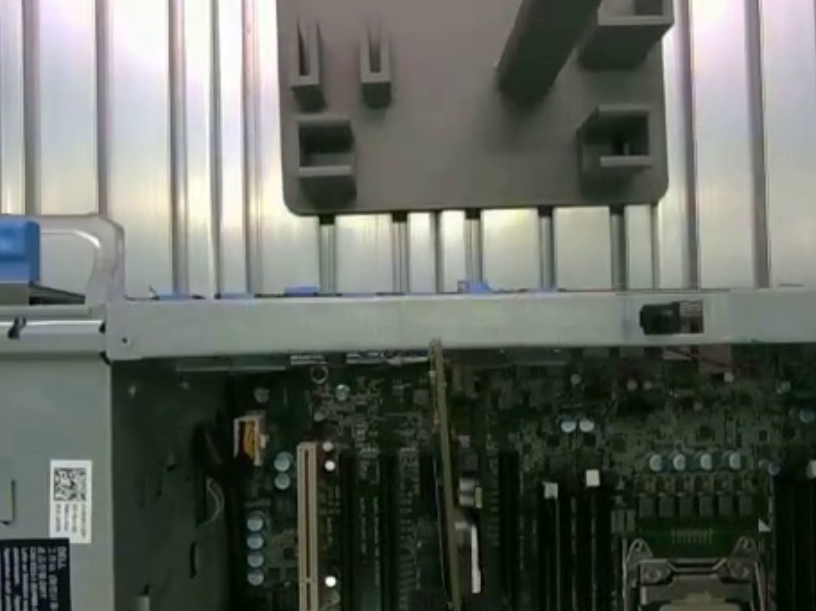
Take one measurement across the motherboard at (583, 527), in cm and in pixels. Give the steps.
Physical size ~ 27.9 cm
Opposite edges: (243, 527), (782, 527)
Size in pixels = 782 - 243 = 539 px
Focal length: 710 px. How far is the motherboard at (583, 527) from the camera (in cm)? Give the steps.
Depth = focal length * physical size / size in pixels = 710 * 27.9 / 539 = 36.8 cm
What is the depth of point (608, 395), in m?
0.367
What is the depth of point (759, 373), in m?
0.370
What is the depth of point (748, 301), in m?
0.218
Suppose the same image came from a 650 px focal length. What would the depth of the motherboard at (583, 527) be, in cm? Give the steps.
Depth = focal length * physical size / size in pixels = 650 * 27.9 / 539 = 33.6 cm
